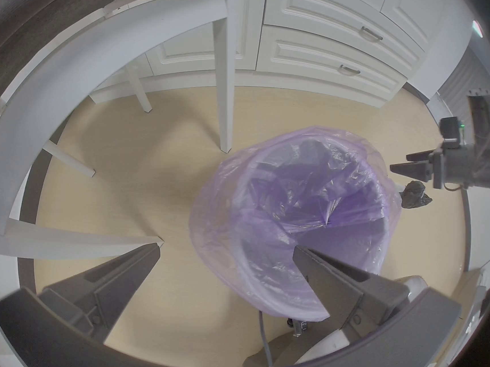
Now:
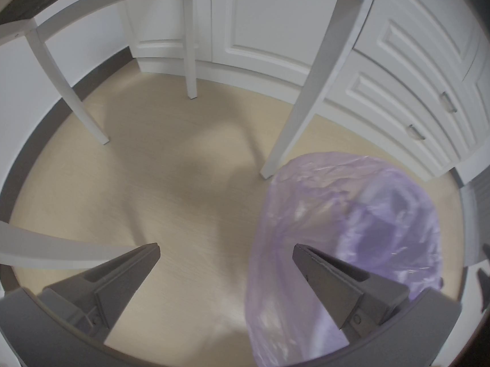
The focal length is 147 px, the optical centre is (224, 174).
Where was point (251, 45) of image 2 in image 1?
[180, 52]
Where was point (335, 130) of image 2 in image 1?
[274, 94]
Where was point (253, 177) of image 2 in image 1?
[218, 155]
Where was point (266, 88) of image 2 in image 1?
[206, 81]
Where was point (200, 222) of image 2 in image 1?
[189, 201]
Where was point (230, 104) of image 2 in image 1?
[180, 105]
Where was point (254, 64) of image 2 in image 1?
[188, 65]
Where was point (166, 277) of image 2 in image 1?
[180, 252]
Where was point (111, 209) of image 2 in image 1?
[120, 222]
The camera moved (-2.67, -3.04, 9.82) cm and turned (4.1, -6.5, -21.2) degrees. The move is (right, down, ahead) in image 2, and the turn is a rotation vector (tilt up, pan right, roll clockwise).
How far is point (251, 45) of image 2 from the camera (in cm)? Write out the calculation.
Match in image 1: (180, 52)
Lens distortion: too large to triangulate
Depth by eye ≈ 35.2 cm
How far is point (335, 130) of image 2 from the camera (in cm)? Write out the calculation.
Match in image 1: (274, 94)
Lens distortion: too large to triangulate
Depth by eye ≈ 44.4 cm
